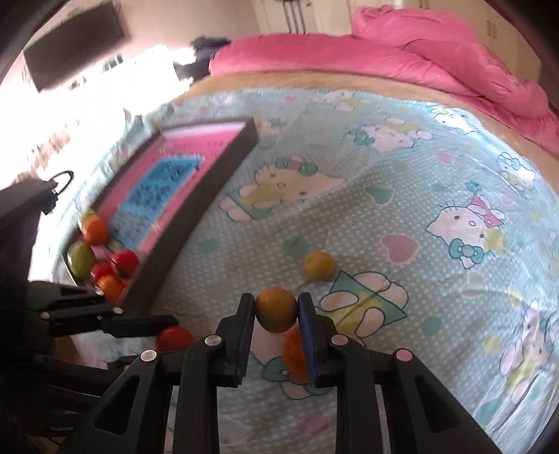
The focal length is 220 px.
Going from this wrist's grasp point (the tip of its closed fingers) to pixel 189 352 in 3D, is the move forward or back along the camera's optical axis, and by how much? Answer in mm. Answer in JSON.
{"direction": "back", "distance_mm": 60}

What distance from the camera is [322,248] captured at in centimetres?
17.7

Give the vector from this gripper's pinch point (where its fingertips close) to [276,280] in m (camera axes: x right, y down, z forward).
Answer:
(-0.002, -0.007, 0.041)

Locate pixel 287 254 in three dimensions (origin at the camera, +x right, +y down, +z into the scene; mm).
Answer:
(9, 8, 180)

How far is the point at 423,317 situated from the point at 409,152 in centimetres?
20.4

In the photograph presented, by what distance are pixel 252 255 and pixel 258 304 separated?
0.073 metres

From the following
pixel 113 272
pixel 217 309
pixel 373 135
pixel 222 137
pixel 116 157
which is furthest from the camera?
pixel 116 157

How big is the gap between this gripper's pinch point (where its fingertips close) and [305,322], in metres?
0.038

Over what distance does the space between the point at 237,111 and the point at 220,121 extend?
0.321ft

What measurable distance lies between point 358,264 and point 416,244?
0.189ft

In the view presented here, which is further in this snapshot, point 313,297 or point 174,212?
point 174,212

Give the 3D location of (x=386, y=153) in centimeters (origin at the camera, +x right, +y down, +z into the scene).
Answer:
(13.5, -11.3, 22.4)

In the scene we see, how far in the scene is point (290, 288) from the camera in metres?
0.165

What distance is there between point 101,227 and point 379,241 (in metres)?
0.325

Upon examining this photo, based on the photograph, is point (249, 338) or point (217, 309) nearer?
point (249, 338)

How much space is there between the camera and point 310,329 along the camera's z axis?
0.087 metres

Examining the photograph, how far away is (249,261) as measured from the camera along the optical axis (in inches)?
7.19

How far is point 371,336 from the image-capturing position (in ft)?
0.435

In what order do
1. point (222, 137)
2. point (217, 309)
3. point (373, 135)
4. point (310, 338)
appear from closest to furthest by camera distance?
point (310, 338) < point (217, 309) < point (373, 135) < point (222, 137)

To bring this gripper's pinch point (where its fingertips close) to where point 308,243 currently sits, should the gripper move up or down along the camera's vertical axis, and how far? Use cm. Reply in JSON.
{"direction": "up", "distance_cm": 3.7}

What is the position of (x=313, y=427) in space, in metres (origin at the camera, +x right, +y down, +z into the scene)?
(0.024, 0.122, 0.103)

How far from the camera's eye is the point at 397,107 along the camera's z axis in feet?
0.934

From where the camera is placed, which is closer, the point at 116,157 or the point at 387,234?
the point at 387,234

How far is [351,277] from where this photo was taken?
16.0cm

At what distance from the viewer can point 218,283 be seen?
17.7cm

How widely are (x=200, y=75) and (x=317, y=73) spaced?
1.291m

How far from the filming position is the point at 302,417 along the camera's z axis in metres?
0.109
